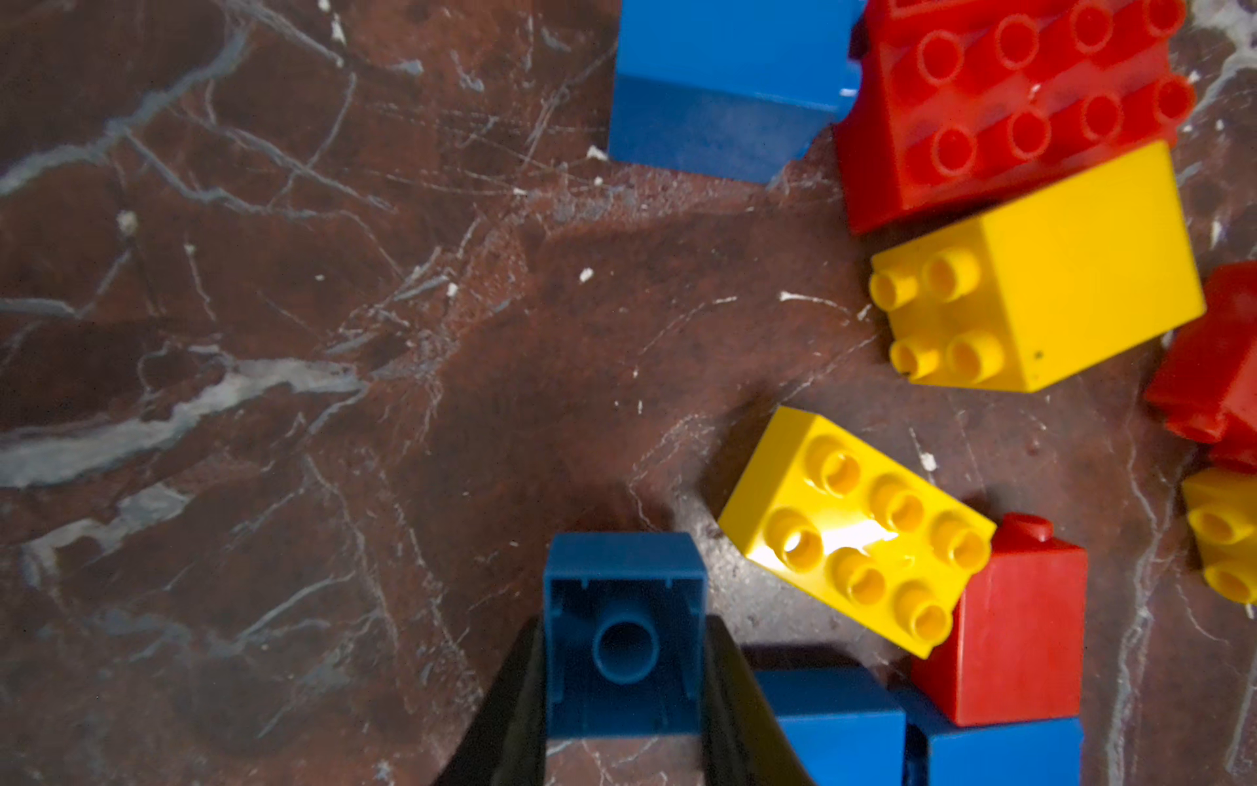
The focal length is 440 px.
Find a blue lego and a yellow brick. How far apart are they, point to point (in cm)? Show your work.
Blue lego: at (735, 77), depth ≈ 7.3 cm
Yellow brick: at (844, 525), depth ≈ 9.3 cm
Difference in the image plane ≈ 8.0 cm
Depth difference = 9.3 - 7.3 = 2.0 cm
Total distance = √(difference in the image plane² + depth difference²) = √(8.0² + 2.0²) = 8.2 cm
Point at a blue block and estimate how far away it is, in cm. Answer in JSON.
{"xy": [643, 645], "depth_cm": 9.1}
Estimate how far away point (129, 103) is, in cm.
9.3
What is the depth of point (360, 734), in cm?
10.6
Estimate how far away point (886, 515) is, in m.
0.090
